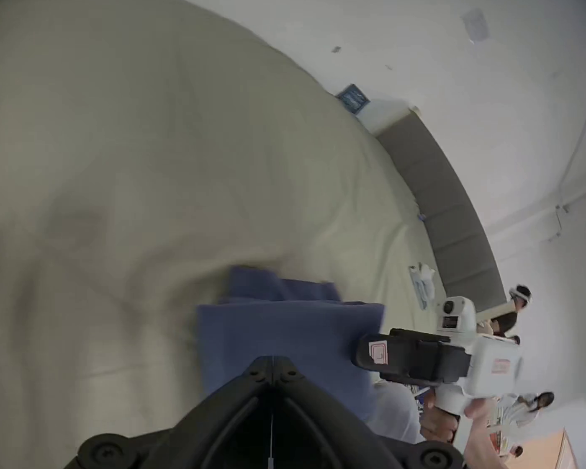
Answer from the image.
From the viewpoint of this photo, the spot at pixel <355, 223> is 0.461 m away.
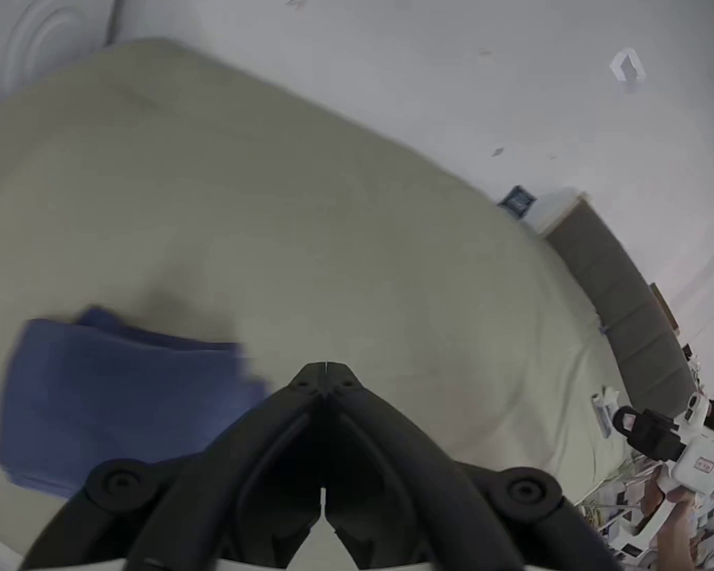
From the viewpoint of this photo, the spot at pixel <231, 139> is 0.427 m away.
